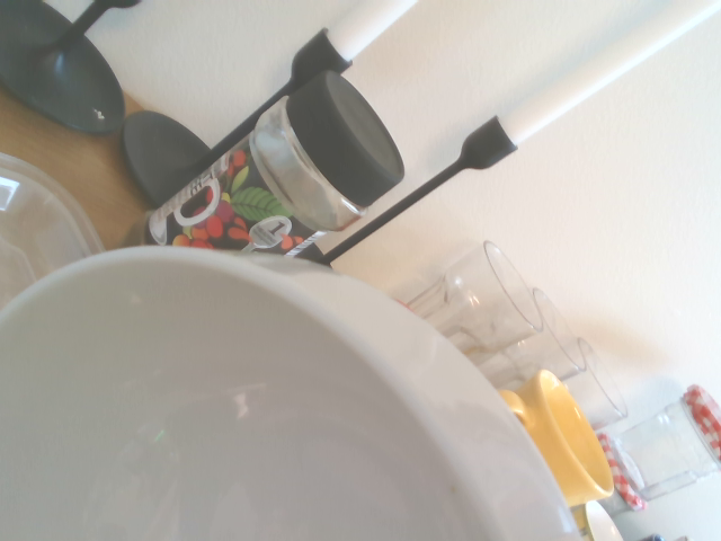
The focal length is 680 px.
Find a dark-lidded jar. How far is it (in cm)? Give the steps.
Location: (319, 158)
Edges: (229, 152), (309, 245)
Span in the image = √((309 - 229)² + (245 - 152)²) = 123 px
Physical span ≈ 6.0 cm
Distance from the camera = focal length · physical span / span in the image = 680 · 6.0 / 123 = 33.2 cm
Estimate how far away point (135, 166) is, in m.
0.439
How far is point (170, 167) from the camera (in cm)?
47.2
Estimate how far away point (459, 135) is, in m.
0.519
